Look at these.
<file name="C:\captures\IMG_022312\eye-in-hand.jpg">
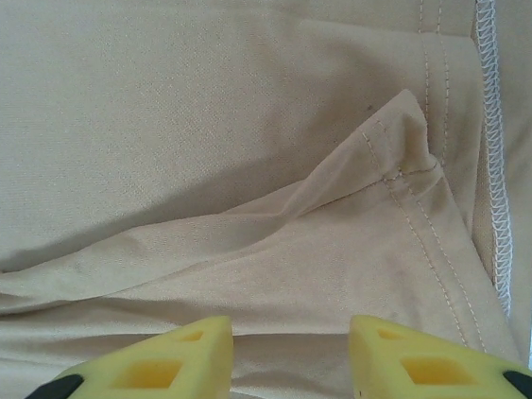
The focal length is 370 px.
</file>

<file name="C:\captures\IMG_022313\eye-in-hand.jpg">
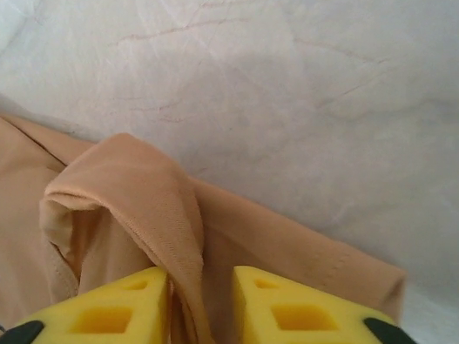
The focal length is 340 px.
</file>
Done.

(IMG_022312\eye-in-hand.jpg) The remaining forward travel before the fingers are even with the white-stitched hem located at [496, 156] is 5.7 centimetres.
